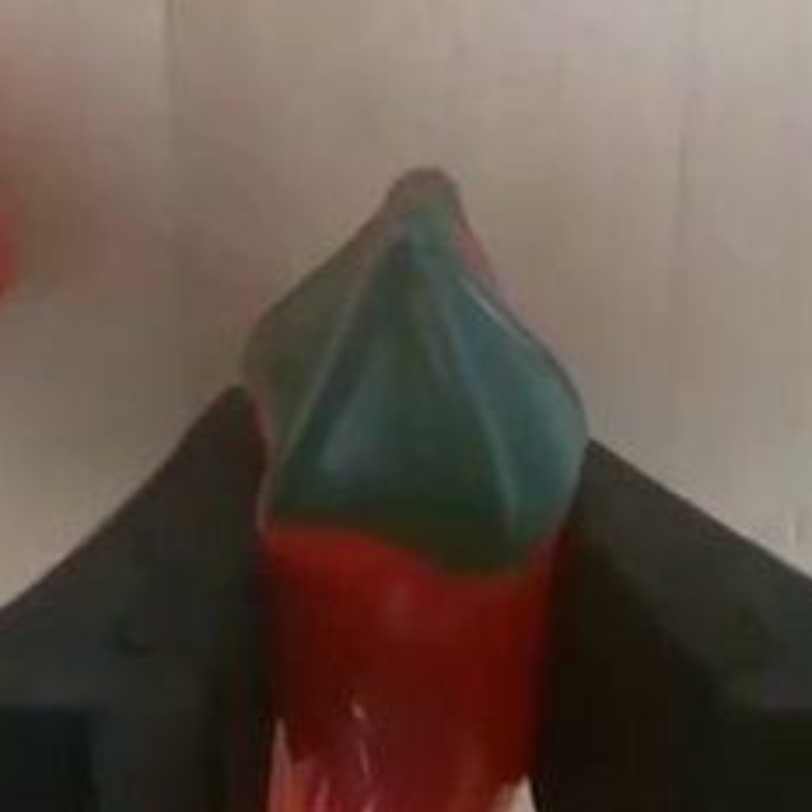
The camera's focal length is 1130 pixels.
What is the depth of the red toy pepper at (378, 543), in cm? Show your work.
True size ≈ 2.0 cm
Endpoints: (265, 546), (555, 539)
Size in the image = √((555 − 265)² + (546 − 539)²) = 290 px
Distance from the camera = focal length × true size / size in the image = 1130 × 2.0 / 290 = 7.8 cm
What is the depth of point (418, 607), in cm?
7.6
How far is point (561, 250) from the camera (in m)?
0.099
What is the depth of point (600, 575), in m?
0.074
